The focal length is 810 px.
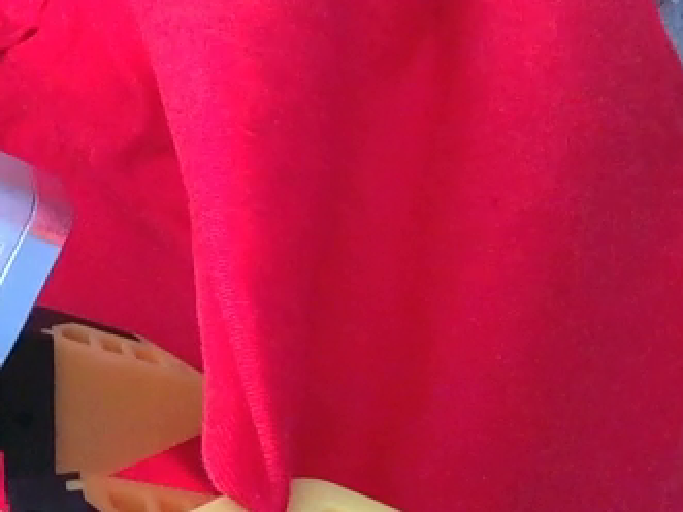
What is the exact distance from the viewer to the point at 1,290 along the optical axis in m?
0.162

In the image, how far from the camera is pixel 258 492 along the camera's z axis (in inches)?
3.45

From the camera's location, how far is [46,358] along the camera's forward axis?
19.5cm

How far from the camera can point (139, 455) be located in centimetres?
19.9

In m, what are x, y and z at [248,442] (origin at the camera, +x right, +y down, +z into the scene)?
(-0.010, 0.021, 0.089)

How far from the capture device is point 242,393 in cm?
9.2

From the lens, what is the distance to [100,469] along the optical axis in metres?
0.190

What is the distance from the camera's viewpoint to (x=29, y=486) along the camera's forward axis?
174mm

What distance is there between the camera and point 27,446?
18.0 centimetres

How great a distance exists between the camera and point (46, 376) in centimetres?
19.2

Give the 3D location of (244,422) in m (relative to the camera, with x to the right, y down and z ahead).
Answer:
(-0.011, 0.019, 0.091)
